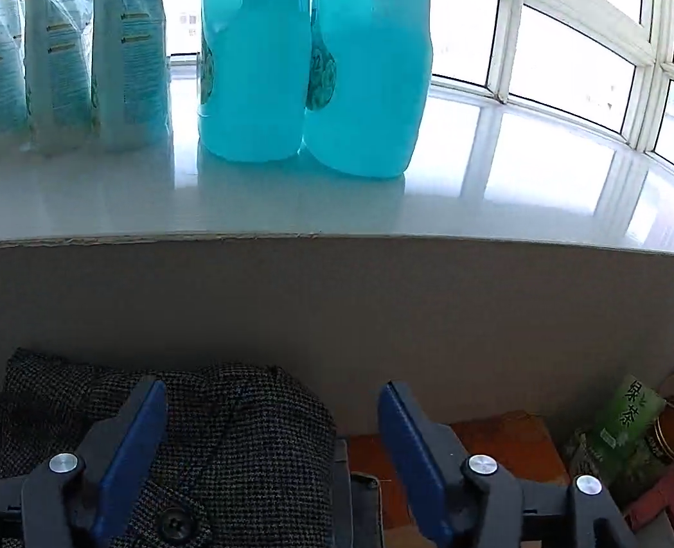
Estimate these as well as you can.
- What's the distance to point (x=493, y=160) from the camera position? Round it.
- Approximately 0.36 metres
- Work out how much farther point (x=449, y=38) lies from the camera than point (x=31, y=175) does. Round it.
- Approximately 0.66 metres
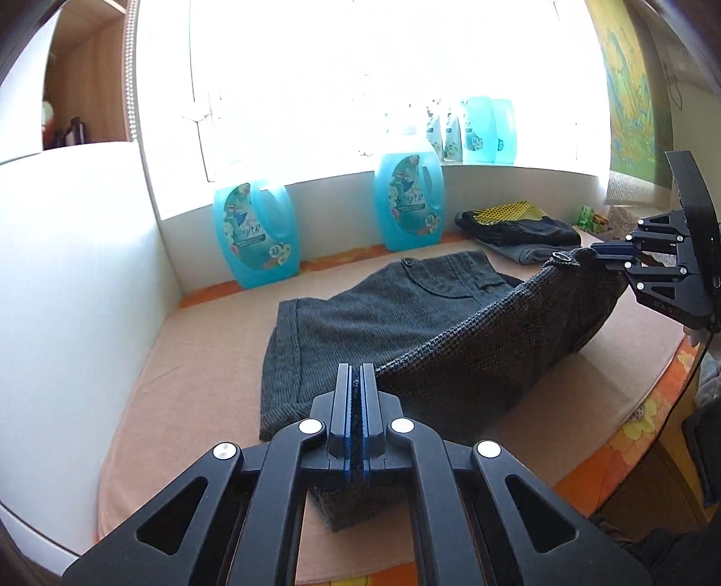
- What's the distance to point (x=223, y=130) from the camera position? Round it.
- Approximately 1.02 metres
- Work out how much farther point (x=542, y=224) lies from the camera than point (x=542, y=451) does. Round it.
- Approximately 0.37 metres
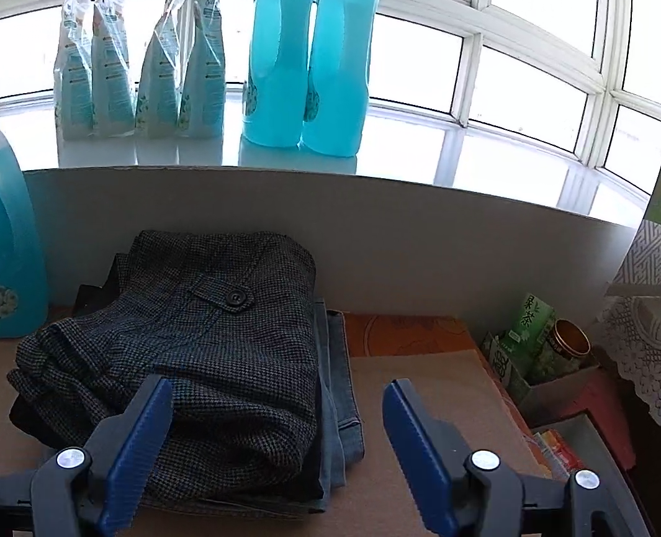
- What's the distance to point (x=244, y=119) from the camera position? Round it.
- Approximately 0.46 metres
